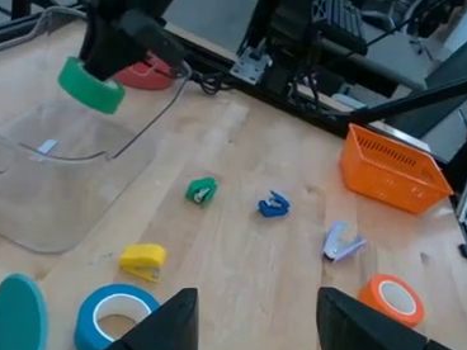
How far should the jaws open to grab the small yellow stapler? roughly 3.6 centimetres
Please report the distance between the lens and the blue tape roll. Estimated at 30.3 centimetres.
